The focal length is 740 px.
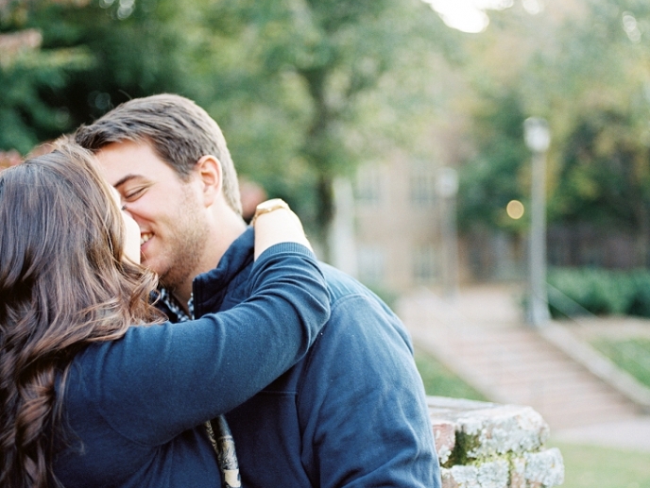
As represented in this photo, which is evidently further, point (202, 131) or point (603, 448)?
point (603, 448)

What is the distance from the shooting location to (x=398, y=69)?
57.0ft

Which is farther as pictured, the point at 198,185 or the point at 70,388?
the point at 198,185

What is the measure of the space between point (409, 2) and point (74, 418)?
16993 millimetres

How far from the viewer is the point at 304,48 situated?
16.0m

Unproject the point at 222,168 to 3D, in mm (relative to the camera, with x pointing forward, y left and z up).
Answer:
(2460, 339, 250)

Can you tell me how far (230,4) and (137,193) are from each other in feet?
50.0

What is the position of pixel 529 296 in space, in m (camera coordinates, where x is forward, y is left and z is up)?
(20.77, -5.77, -1.49)

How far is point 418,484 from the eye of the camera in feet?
5.34

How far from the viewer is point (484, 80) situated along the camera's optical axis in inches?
782

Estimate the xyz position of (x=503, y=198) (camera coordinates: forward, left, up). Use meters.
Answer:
(37.97, -9.17, 2.33)

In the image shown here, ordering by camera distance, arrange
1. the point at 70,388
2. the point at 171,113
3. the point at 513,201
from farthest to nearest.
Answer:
1. the point at 513,201
2. the point at 171,113
3. the point at 70,388

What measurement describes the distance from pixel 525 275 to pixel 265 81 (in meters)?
26.4

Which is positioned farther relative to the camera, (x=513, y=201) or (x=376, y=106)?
(x=513, y=201)

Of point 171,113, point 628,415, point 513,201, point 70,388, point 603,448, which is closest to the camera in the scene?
point 70,388

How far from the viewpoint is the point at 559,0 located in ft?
60.2

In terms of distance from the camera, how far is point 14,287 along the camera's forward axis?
1.65 metres

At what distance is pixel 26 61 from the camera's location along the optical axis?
458 inches

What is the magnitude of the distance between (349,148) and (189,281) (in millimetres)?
15924

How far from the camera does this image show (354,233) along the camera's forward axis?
38.8 metres

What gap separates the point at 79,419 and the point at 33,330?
22cm

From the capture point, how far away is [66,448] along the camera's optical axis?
5.17 ft

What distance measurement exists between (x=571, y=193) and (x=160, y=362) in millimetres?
34218
